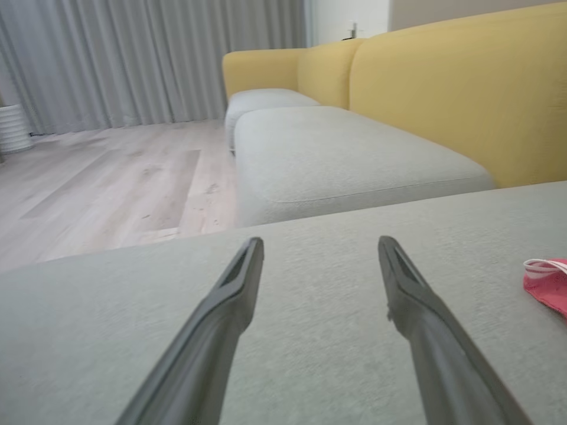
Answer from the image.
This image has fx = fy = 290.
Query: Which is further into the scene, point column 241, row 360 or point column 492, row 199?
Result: Probably point column 492, row 199.
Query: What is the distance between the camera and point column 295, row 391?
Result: It's roughly 172 mm from the lens.
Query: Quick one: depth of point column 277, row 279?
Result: Maybe 271 mm.
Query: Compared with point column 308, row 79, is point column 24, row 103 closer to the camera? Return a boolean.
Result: false
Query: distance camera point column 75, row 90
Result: The camera is 3173 mm from point column 75, row 90.
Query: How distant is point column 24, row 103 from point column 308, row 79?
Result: About 2907 mm.
